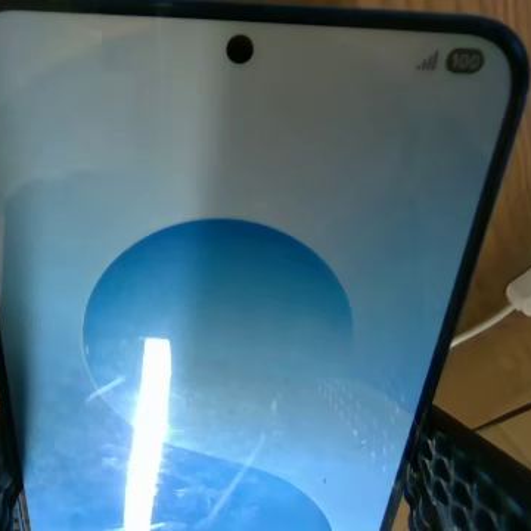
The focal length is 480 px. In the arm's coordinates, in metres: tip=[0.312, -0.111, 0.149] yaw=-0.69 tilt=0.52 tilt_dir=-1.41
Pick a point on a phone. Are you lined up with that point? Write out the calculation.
Phone: at (233, 160)
Spot straight below the gripper: (195, 435)
Error right in the image ≈ 0.010 m
Error up in the image ≈ 0.055 m
Image right, in the arm's axes = (cos(yaw), sin(yaw)) = (cos(-0.69), sin(-0.69)) = (0.771, -0.637)
Image up, in the arm's axes = (-sin(yaw), cos(yaw)) = (0.637, 0.771)
Move = error right × image right + error up × image up = 0.010 × (0.771, -0.637) + 0.055 × (0.637, 0.771) = (0.043, 0.036) m
New position = tip + move = (0.312, -0.111) + (0.043, 0.036) = (0.355, -0.075) m
Distance to move = √(0.043² + 0.036²) = 0.056 m
Lined up (within 0.02 m)? 0.056 ≥ 0.02, so no
